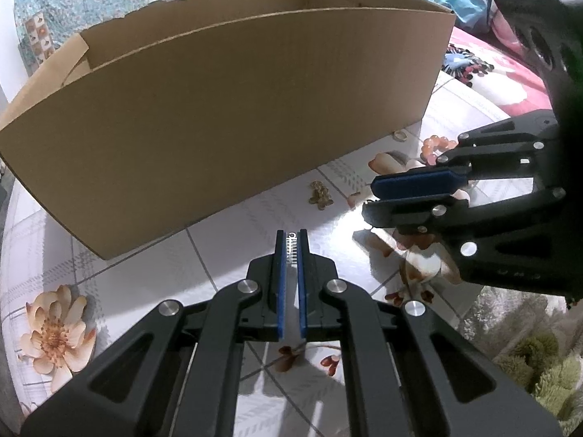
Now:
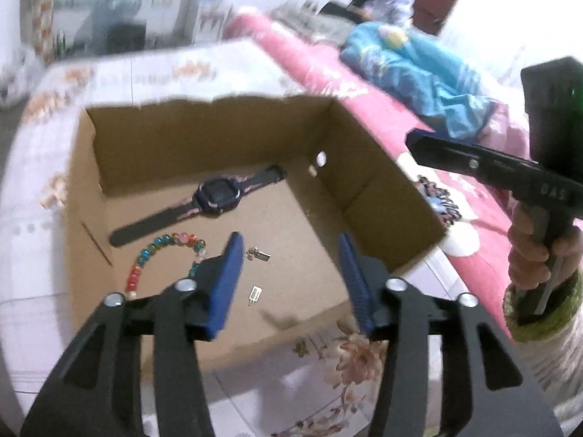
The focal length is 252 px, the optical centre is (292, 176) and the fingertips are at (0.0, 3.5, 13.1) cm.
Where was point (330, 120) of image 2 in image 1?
out of view
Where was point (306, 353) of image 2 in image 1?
[329, 203]
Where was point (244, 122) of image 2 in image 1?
[223, 9]
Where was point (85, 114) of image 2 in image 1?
[77, 34]
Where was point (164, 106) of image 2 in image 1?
[144, 10]
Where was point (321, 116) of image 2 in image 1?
out of view
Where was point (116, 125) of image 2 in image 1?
[105, 37]
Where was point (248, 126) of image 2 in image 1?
[228, 13]
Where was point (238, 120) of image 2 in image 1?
[216, 8]
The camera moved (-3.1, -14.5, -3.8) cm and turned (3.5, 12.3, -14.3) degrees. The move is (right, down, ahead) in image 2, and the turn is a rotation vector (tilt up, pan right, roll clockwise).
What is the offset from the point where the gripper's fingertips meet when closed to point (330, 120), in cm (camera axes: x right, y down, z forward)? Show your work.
Same point in image 1: out of view, so can't triangulate
Depth ≈ 32.8 cm
Right of the camera ≈ 5.2 cm
Down from the camera ≈ -7.5 cm
Offset = (right, down, depth) - fingertips = (5.2, -7.5, 32.8) - (0.0, 3.5, 13.1) = (5.2, -11.0, 19.7) cm
Between the fingers? no
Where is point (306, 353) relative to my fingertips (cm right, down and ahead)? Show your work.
Same point in image 1: (329, 203)
Lens distortion: too large to triangulate
Depth ≈ 20.1 cm
Right of the camera ≈ 1.4 cm
Down from the camera ≈ 17.2 cm
Offset = (right, down, depth) - fingertips = (1.4, 17.2, 20.1) - (0.0, 3.5, 13.1) = (1.4, 13.7, 7.0) cm
Between the fingers? no
